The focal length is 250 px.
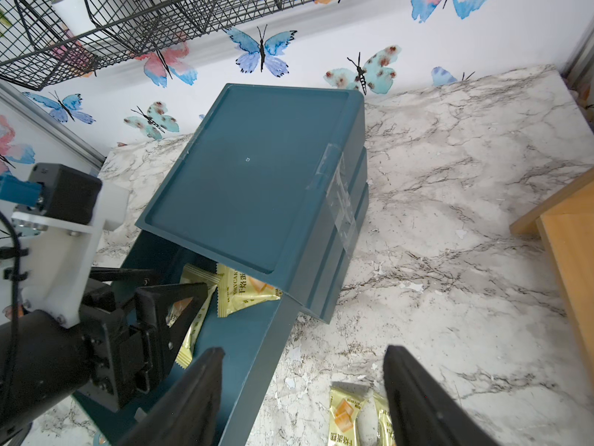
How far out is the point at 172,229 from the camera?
24.6 cm

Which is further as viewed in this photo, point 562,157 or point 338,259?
point 562,157

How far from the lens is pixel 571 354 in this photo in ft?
0.964

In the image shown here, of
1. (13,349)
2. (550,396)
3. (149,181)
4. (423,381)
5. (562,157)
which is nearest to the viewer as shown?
(423,381)

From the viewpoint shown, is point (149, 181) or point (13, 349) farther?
point (149, 181)

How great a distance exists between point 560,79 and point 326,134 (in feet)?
1.705

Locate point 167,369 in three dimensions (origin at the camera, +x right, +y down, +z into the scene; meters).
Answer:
(-0.094, 0.098, 0.180)

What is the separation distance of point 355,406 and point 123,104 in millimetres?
775

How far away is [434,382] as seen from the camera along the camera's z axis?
0.077m

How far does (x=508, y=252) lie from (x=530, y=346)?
0.115 metres

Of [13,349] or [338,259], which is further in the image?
[338,259]

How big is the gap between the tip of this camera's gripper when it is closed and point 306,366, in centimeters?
30.5

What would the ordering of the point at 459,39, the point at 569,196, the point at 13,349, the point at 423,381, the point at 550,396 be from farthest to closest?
the point at 459,39 → the point at 550,396 → the point at 569,196 → the point at 13,349 → the point at 423,381

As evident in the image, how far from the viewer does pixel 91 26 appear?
0.314 meters

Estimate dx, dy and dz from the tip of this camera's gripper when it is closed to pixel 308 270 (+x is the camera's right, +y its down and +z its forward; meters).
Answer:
(0.009, -0.011, 0.128)

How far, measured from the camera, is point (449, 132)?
1.521 ft

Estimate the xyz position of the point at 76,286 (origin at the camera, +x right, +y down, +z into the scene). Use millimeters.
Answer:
(-140, 38, 158)

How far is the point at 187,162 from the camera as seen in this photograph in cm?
28.2

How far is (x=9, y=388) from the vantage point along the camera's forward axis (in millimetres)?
123

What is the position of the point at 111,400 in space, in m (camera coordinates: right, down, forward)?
(-0.119, 0.105, 0.160)

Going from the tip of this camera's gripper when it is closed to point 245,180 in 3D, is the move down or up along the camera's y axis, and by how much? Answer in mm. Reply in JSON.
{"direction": "up", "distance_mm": 89}

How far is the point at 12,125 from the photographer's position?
1.987 ft

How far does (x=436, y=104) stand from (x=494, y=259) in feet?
1.009

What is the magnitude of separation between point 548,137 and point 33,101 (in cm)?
112.0

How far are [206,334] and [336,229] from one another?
17.1 cm

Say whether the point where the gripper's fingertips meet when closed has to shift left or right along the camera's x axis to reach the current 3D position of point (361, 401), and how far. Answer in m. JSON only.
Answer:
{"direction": "right", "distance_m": 0.079}

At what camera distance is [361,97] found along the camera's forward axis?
0.822ft
